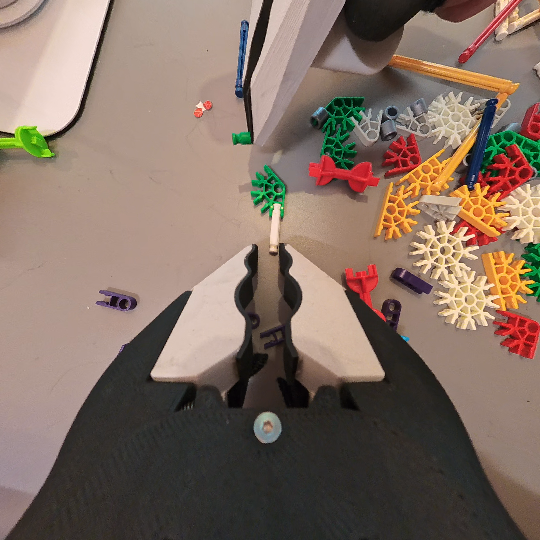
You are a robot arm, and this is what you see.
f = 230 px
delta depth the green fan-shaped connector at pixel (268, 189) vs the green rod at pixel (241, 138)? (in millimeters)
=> 36 millimetres
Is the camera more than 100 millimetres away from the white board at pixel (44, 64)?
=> yes
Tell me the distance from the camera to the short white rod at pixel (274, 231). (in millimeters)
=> 152 millimetres
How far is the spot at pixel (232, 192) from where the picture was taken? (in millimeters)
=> 160 millimetres
